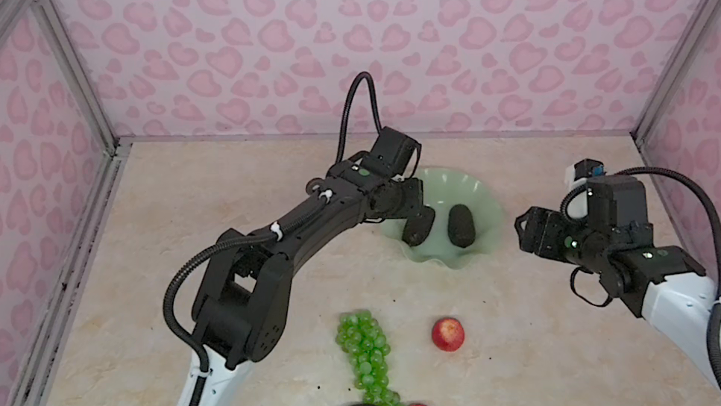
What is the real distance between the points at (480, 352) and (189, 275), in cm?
56.6
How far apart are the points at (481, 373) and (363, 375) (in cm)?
19.6
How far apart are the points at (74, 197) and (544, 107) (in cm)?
101.3
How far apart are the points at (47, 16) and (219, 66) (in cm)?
31.5
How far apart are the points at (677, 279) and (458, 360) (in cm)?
41.7
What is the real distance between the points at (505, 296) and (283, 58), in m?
0.619
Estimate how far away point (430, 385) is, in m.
0.888
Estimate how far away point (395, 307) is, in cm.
97.6
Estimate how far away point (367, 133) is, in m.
1.263
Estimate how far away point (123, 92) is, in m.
1.176
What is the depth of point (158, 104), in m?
1.203
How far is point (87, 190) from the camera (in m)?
1.201
